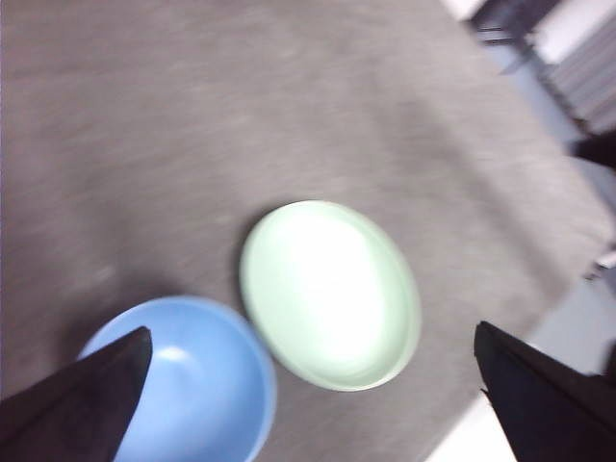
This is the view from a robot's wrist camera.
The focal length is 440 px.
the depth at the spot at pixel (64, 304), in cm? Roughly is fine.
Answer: About 34 cm.
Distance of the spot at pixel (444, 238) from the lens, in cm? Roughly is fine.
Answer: 59 cm, roughly.
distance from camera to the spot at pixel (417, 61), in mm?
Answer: The spot at pixel (417, 61) sits about 774 mm away.
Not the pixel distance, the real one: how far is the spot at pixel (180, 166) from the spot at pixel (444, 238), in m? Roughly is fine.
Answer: Somewhere around 0.35 m.
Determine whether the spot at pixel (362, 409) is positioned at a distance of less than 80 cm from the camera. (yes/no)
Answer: Yes
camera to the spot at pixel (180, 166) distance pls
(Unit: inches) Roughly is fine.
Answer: Roughly 18 in.
